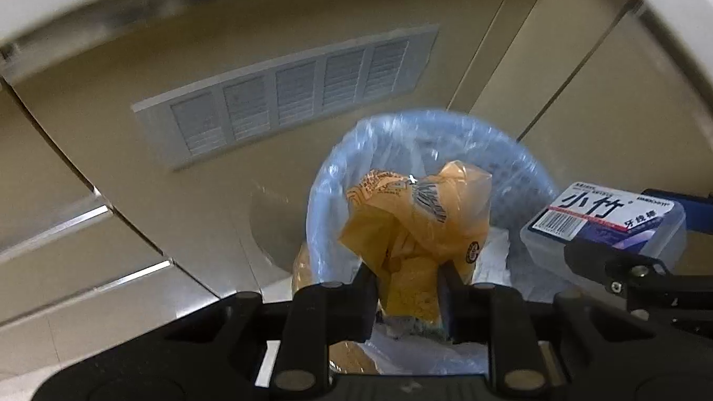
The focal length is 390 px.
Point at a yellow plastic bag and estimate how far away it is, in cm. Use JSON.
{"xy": [407, 225], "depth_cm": 14.3}
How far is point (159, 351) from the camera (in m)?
0.060
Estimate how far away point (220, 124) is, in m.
0.260
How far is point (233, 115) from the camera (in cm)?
26.1
